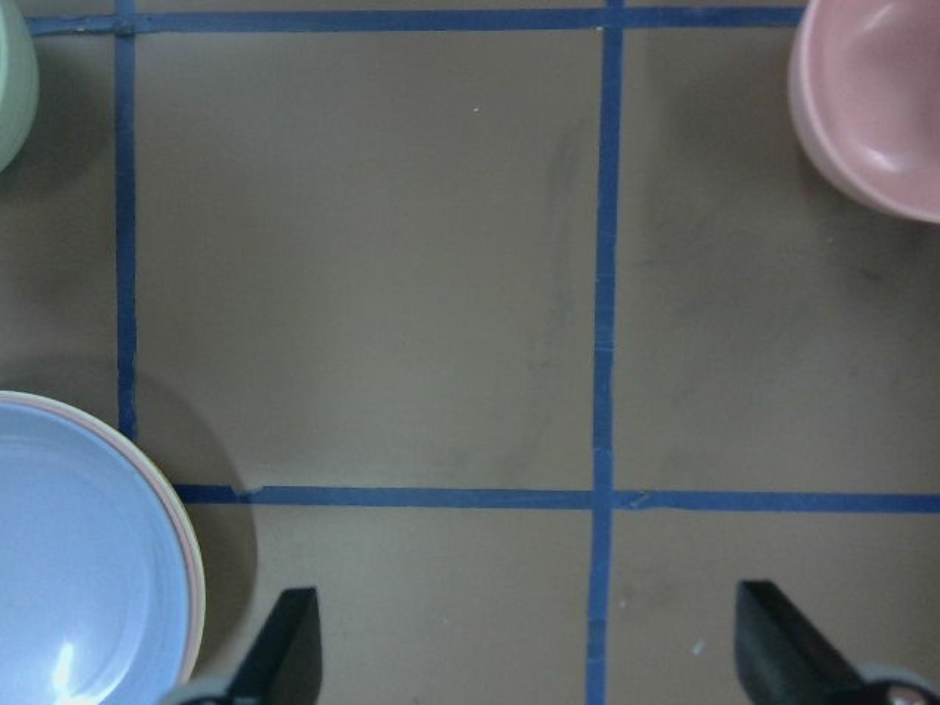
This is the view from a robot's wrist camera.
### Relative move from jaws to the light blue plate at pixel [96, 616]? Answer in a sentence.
That's 20.3 cm left, 9.6 cm down and 17.4 cm forward.

